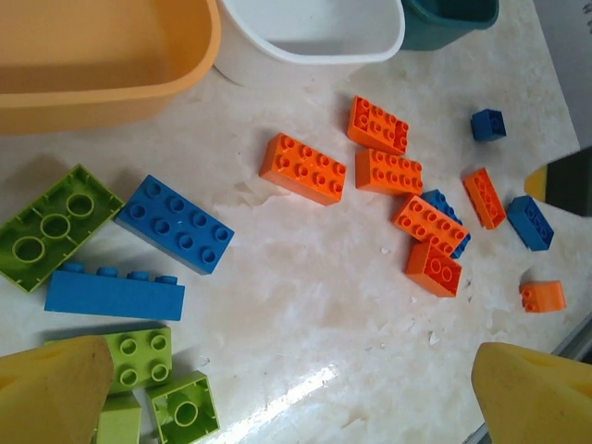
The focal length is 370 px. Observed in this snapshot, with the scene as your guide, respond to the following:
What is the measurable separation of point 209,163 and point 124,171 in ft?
0.18

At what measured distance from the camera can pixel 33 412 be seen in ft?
0.22

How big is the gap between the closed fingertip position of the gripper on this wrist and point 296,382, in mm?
184

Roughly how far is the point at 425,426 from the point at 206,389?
0.21 metres

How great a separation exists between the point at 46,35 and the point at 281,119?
0.529ft

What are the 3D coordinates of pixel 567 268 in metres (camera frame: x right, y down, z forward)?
(0.379, 0.059, 0.490)

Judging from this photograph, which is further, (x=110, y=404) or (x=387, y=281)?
(x=387, y=281)

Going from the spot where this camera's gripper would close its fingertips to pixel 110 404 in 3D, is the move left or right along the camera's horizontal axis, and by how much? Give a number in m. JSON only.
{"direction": "left", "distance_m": 0.092}

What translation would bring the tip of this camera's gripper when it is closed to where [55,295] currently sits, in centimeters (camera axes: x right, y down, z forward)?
(-11.2, -0.1, 7.7)

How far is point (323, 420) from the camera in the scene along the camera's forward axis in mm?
266

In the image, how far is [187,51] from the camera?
223mm

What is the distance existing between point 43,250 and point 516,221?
464mm

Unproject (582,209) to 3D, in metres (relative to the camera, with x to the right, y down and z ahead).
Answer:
(0.243, -0.013, 0.298)

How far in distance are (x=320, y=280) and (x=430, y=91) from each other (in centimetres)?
26.0

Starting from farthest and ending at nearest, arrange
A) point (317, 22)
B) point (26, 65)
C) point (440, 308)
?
point (440, 308) → point (317, 22) → point (26, 65)

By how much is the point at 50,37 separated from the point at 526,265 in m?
0.51

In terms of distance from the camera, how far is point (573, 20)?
59.6cm

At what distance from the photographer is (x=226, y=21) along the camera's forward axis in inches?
8.39

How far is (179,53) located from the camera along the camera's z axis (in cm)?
23.3

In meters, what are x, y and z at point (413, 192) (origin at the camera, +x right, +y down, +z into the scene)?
(0.112, -0.029, 0.329)

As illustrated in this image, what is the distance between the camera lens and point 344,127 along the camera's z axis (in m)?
0.33

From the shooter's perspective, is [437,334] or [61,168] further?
[437,334]

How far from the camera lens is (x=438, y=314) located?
0.35m

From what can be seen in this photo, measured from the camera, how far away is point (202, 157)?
253 millimetres

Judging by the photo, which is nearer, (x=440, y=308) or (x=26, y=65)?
(x=26, y=65)

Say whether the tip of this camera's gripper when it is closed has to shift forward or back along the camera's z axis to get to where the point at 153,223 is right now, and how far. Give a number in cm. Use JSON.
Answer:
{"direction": "forward", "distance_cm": 11.7}

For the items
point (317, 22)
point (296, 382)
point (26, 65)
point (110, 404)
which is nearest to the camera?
point (110, 404)
